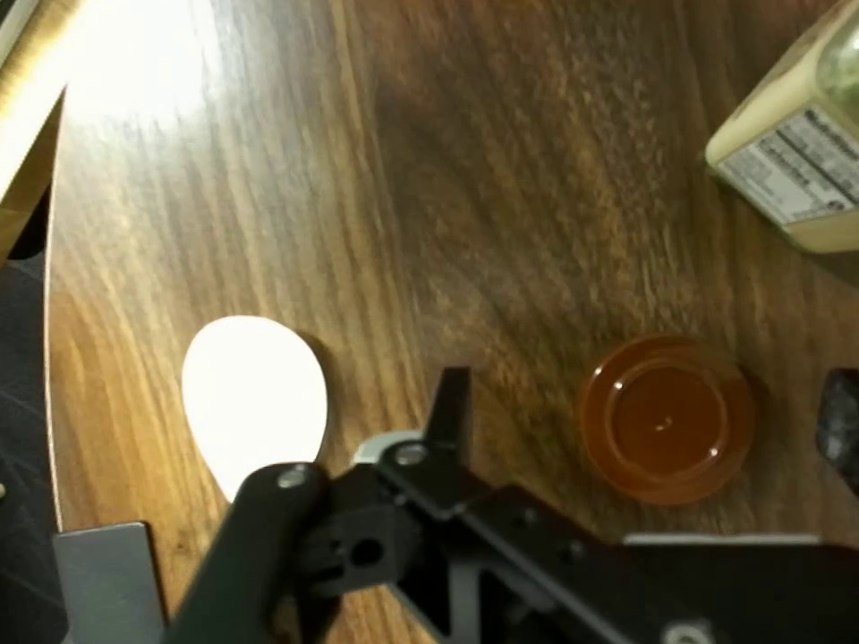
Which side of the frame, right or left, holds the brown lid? Right
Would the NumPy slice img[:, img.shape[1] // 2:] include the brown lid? Yes
